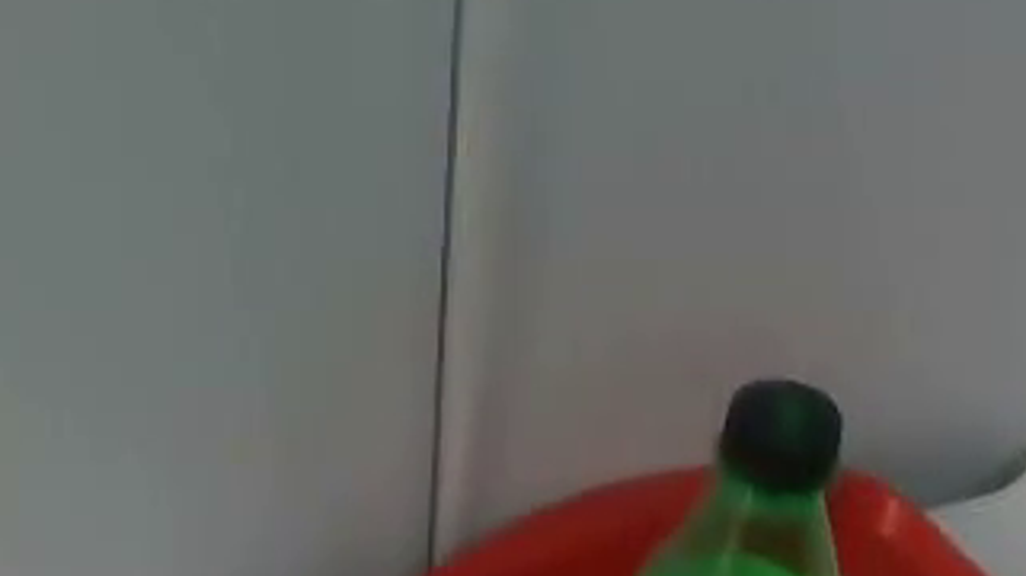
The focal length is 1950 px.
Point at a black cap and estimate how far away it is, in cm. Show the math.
Location: (781, 427)
Edges: (720, 436), (839, 436)
Size in the image = 839 - 720 = 119 px
Actual size ≈ 3.0 cm
Depth = focal length * actual size / size in the image = 1950 * 3.0 / 119 = 49.2 cm
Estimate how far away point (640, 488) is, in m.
0.793
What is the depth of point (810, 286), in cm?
75.3
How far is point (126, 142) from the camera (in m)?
0.614
